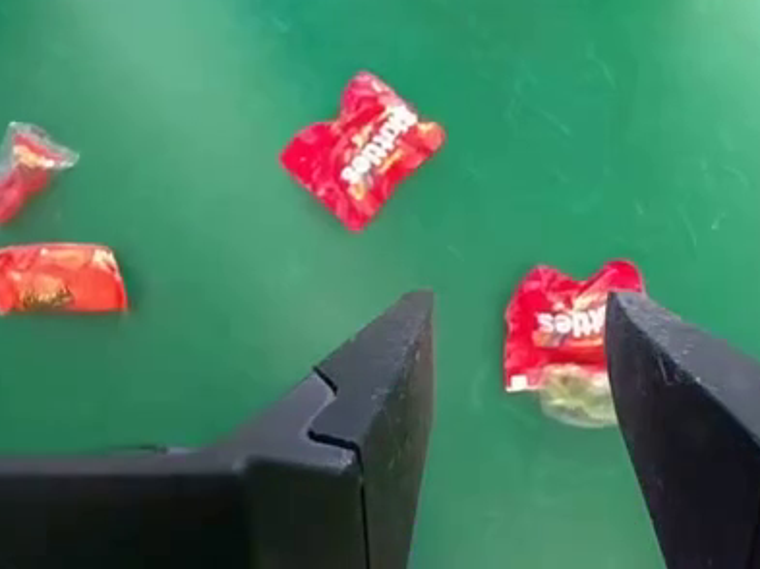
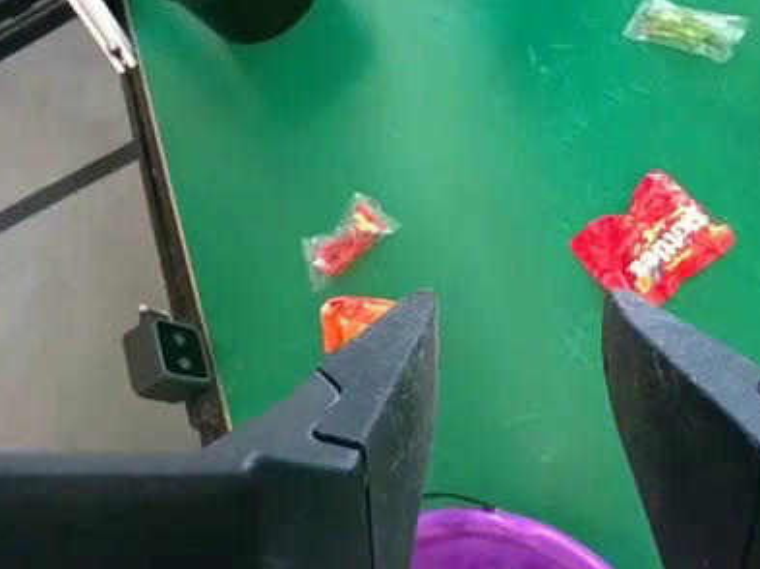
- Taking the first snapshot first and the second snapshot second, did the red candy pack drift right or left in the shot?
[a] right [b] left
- a
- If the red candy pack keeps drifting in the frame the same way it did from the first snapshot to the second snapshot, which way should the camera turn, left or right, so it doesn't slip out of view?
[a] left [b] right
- b
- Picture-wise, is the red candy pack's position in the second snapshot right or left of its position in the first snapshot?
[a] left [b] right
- b
